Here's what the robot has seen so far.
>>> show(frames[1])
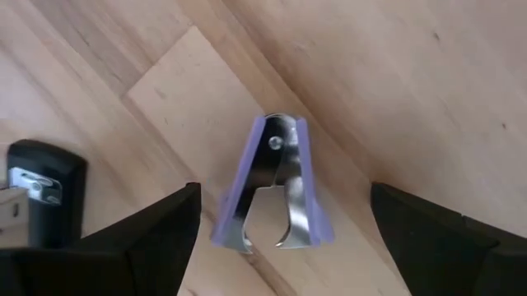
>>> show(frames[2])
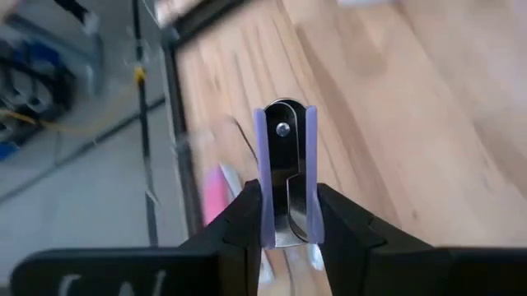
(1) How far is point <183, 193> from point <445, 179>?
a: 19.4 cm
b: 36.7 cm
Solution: b
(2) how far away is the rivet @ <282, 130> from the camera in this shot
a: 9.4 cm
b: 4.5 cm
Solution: a
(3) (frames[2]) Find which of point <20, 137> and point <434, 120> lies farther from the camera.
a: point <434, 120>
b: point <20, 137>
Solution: b
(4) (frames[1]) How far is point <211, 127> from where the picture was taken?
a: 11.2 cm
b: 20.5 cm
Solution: a
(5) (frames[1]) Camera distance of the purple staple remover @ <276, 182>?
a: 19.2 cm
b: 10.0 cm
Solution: b
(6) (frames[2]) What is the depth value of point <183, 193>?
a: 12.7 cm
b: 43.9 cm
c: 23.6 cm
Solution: b
